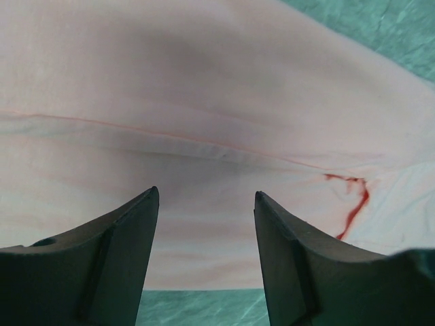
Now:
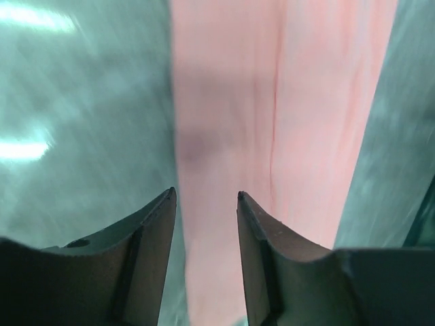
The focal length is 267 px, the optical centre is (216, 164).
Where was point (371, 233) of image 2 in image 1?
hidden
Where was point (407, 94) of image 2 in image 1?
out of view
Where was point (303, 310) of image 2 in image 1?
on the gripper
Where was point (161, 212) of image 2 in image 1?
on the gripper
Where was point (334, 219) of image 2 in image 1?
hidden
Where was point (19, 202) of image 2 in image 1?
hidden
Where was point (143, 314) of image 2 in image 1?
on the gripper
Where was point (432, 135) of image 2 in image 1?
out of view
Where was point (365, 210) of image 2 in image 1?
hidden
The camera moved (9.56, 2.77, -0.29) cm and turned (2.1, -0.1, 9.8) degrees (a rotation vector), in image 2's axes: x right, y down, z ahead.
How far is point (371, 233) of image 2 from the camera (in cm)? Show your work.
Match in image 1: hidden, so can't triangulate
Depth ≈ 38.4 cm
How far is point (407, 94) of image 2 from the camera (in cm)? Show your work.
Match in image 1: out of view, so can't triangulate
Depth ≈ 31.0 cm
